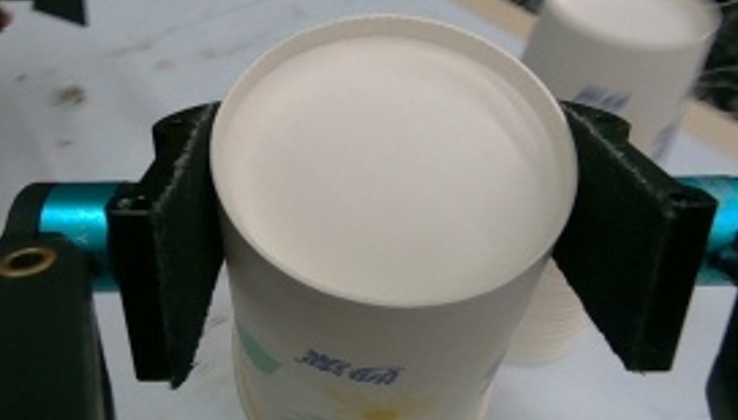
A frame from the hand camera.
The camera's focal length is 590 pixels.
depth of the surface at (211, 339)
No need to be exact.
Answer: Estimated at 30 cm.
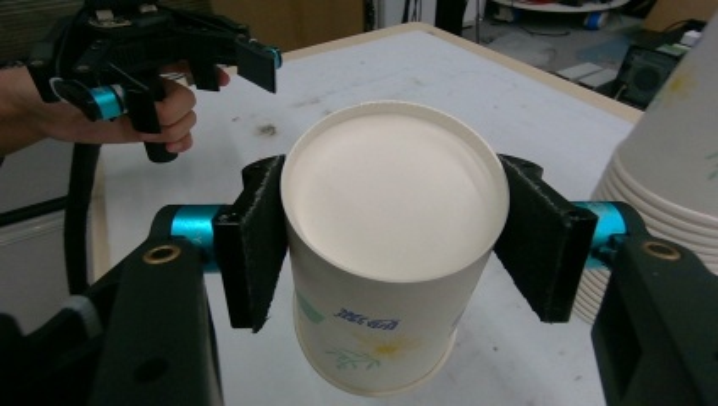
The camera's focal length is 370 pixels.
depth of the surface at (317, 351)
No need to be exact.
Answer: Estimated at 12 cm.
